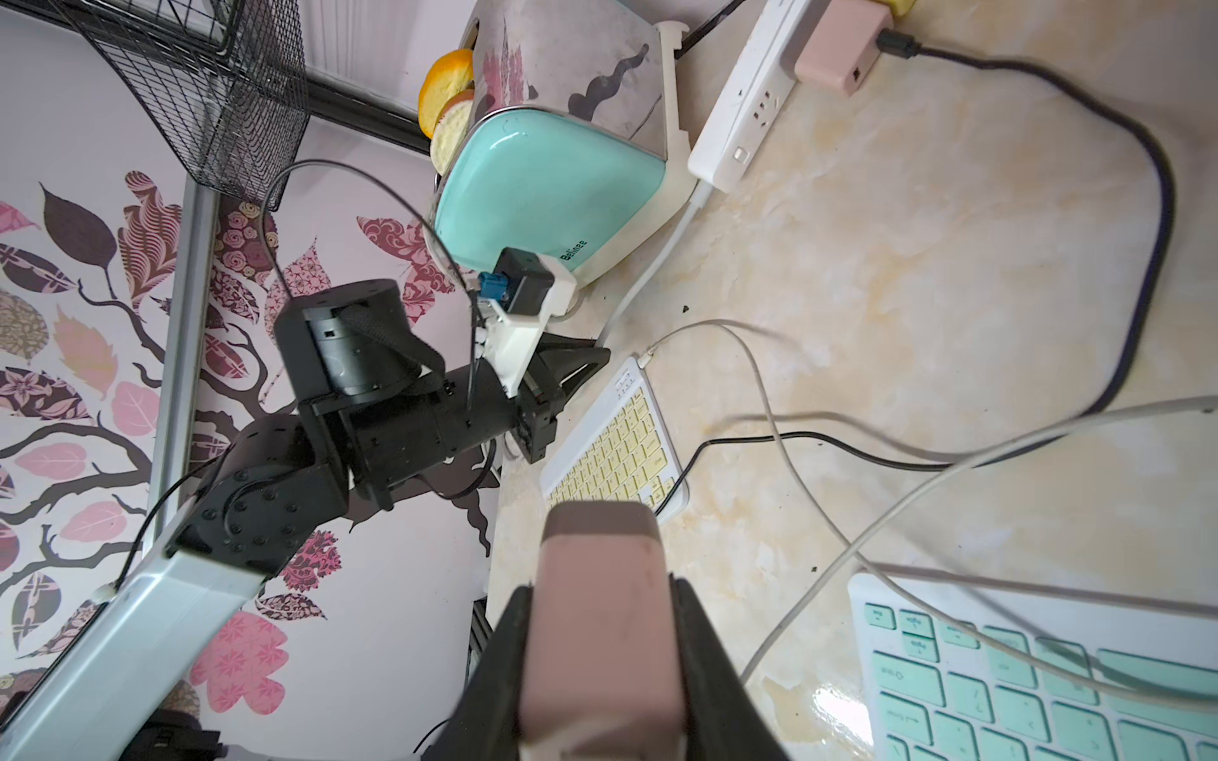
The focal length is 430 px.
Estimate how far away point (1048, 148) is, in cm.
19.3
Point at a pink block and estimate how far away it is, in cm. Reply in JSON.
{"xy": [839, 54], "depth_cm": 26.3}
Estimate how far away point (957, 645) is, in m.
0.196
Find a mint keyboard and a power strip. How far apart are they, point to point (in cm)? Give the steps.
Mint keyboard: pixel (958, 701), depth ≈ 19.3 cm
Power strip: pixel (759, 85), depth ≈ 29.6 cm
Offset in the image plane ≈ 32.7 cm
Depth offset = 29.6 − 19.3 = 10.3 cm
Straight-line distance = √(offset in the image plane² + depth offset²) = √(32.7² + 10.3²) = 34.3 cm
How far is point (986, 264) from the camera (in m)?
0.206
